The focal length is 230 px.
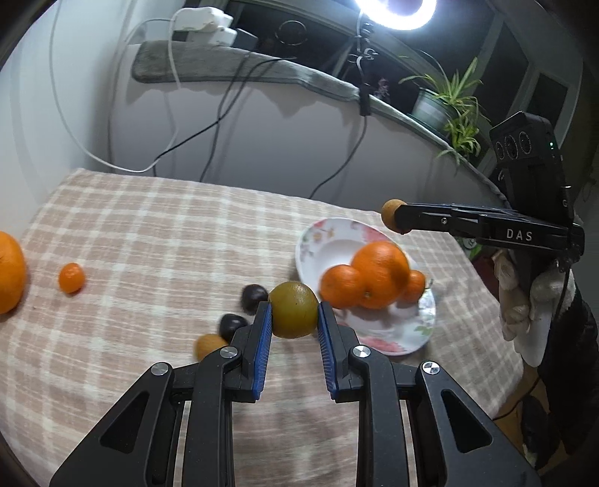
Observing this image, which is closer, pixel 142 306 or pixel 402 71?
pixel 142 306

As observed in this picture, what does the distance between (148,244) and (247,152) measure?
30.9cm

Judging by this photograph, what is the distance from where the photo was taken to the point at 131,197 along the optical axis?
0.23m

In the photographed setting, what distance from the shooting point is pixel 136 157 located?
1.212 feet

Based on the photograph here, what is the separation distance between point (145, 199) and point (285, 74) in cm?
30.6

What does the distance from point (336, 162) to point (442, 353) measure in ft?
1.41

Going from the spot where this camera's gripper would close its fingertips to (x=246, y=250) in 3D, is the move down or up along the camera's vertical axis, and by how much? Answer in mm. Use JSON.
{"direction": "up", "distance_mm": 34}

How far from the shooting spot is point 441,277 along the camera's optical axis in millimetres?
345

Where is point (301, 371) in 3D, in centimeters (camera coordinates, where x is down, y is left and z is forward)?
(9.8, -0.5, 16.6)

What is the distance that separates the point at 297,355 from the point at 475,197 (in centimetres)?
87.7

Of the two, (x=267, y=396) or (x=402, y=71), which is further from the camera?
(x=402, y=71)

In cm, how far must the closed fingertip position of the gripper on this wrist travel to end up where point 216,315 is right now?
8.2

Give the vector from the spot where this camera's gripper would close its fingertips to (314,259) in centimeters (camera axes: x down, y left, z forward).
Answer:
(-2.4, -2.0, 10.4)

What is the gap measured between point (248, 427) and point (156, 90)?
0.50 m

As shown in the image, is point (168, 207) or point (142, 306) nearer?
point (142, 306)

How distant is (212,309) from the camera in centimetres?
17.9

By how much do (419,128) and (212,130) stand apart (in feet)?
1.52

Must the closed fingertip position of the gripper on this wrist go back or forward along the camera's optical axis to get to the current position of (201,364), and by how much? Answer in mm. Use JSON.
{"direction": "back", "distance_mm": 61}

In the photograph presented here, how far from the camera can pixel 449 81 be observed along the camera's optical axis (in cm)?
44.8

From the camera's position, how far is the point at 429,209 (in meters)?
0.15

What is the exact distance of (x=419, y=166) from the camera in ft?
1.73

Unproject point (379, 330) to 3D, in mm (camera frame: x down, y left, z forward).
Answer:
(83, -86, 211)

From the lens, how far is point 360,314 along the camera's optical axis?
22.4 centimetres

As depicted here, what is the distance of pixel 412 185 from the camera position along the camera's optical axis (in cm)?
57.5

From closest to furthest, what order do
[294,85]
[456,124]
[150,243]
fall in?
[150,243] → [294,85] → [456,124]

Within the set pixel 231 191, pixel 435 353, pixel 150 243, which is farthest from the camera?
pixel 231 191

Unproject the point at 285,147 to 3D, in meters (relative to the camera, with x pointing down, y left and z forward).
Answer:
(-0.208, 0.020, 0.441)
